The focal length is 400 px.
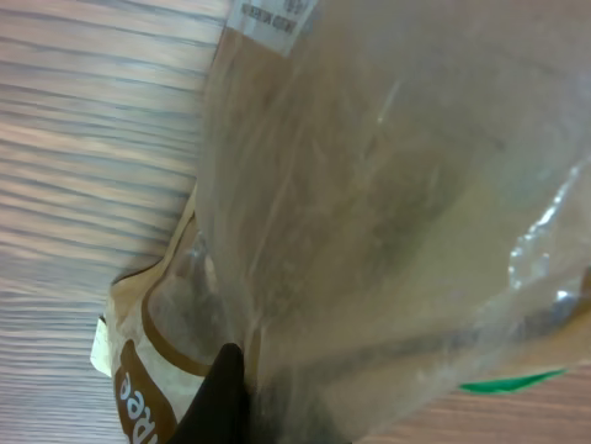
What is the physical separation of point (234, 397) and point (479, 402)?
0.701 ft

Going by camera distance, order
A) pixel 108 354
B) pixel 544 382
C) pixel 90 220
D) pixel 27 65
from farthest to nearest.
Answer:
pixel 544 382, pixel 108 354, pixel 90 220, pixel 27 65

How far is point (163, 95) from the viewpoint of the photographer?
0.501 ft

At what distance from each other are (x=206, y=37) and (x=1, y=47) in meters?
0.074

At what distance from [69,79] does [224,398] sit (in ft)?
0.445

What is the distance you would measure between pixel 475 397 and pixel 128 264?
7.96 inches

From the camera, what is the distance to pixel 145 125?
15.5cm

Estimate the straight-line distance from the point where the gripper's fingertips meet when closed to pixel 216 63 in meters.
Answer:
0.115

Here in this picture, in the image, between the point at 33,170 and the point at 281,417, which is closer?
the point at 281,417

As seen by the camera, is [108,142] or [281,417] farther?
[108,142]

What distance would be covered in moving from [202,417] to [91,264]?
129mm

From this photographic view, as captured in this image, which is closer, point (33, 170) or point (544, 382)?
point (33, 170)

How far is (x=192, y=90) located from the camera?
0.154 metres

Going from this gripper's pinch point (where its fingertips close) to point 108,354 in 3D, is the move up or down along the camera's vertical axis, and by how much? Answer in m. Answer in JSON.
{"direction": "down", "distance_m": 0.028}

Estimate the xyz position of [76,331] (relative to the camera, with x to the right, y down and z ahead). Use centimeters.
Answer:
(-10.0, 5.0, 17.6)

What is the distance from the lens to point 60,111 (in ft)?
0.484

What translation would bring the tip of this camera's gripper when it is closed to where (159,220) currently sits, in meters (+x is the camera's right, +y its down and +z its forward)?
(-0.052, -0.035, 0.073)

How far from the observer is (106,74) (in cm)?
14.7

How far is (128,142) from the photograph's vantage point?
0.510 feet

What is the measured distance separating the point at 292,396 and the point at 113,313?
4.95 inches

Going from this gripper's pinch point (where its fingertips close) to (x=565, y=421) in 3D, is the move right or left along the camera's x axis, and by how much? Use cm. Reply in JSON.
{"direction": "right", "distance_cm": 16.9}

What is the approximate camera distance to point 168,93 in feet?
0.501

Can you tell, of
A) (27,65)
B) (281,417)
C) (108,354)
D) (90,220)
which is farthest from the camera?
(108,354)

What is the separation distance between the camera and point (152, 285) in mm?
166

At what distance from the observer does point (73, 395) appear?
186 millimetres

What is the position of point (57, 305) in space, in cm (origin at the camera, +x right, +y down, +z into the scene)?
(-10.6, 3.7, 17.1)

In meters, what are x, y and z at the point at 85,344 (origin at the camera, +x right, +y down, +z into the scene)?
(-0.098, 0.057, 0.179)
